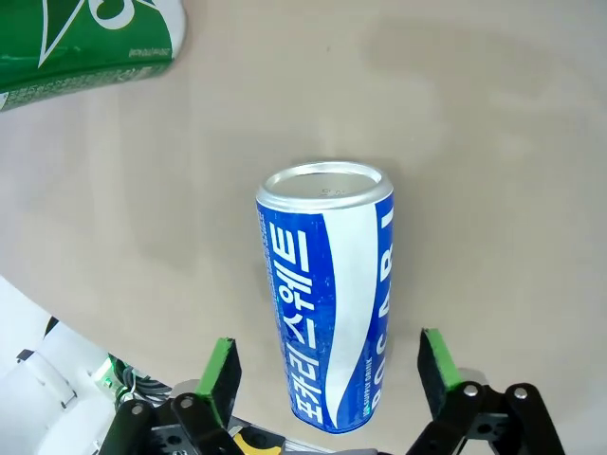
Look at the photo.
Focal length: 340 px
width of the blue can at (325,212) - 0.047 m.
